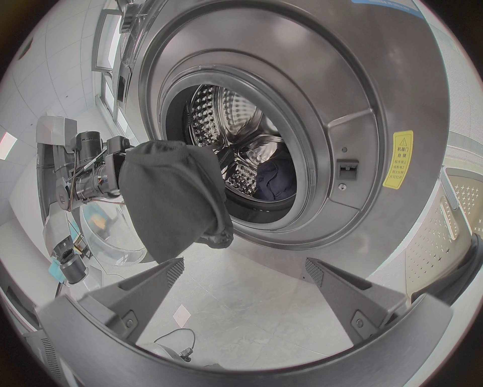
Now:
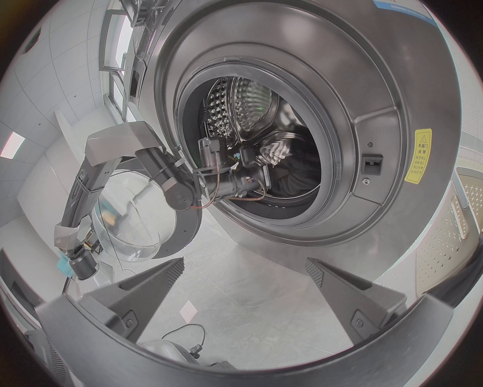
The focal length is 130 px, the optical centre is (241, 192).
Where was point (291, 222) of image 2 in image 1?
[273, 226]
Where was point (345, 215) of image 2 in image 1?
[324, 220]
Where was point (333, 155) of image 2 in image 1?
[307, 161]
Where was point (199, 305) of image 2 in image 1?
[189, 308]
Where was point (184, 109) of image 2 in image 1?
[167, 115]
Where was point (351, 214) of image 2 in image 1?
[330, 219]
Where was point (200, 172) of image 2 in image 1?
moved
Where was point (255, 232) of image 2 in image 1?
[240, 236]
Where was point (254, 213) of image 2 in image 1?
[237, 217]
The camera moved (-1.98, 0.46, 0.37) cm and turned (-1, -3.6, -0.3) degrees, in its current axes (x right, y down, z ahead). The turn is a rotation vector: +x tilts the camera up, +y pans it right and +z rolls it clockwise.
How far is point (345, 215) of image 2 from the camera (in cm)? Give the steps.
Same point in image 1: (324, 220)
Lens distortion: too large to triangulate
Estimated depth ≈ 15.5 cm
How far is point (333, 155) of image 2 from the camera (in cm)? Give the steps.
Same point in image 1: (307, 161)
Lens distortion: too large to triangulate
Estimated depth ≈ 11.6 cm
